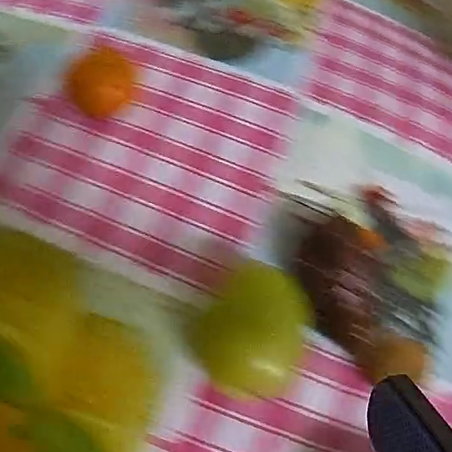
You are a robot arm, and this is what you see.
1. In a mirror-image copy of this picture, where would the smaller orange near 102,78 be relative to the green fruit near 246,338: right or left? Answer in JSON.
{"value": "right"}
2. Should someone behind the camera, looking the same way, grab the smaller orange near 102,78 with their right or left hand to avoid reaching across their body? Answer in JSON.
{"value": "left"}
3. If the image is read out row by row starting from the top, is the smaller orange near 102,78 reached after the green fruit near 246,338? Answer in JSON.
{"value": "no"}
